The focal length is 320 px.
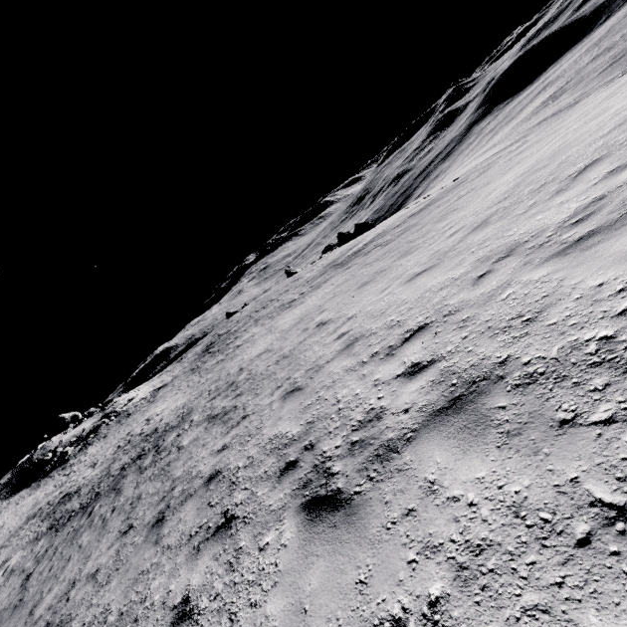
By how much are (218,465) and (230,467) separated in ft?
2.77

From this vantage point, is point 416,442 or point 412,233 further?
point 412,233

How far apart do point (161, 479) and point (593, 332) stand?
1165 centimetres

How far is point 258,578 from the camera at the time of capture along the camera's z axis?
3.24m

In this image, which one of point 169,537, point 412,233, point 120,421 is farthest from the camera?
point 120,421

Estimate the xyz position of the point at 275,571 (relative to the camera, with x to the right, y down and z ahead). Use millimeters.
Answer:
(-374, 2524, 3120)

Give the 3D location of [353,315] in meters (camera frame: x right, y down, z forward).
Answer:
(1.15, 0.07, 9.07)

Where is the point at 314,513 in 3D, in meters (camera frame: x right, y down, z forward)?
(0.02, 2.11, 3.37)

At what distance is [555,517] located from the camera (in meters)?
1.69

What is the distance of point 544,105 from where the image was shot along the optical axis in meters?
62.9

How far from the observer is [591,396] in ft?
6.68

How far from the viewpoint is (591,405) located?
78.4 inches

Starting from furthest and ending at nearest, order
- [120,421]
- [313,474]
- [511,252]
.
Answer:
1. [120,421]
2. [511,252]
3. [313,474]

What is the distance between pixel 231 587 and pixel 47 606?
9.08m

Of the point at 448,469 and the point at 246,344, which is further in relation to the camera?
the point at 246,344

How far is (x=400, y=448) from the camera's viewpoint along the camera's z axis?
3.12 metres

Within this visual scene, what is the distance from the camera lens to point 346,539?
2720 mm

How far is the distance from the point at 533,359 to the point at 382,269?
9.52 m

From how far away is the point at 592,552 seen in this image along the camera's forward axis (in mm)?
1471

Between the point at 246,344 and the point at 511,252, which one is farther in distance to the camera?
the point at 246,344

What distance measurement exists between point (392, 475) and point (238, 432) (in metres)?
5.99

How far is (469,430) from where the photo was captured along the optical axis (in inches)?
103

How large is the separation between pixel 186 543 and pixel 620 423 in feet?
19.7
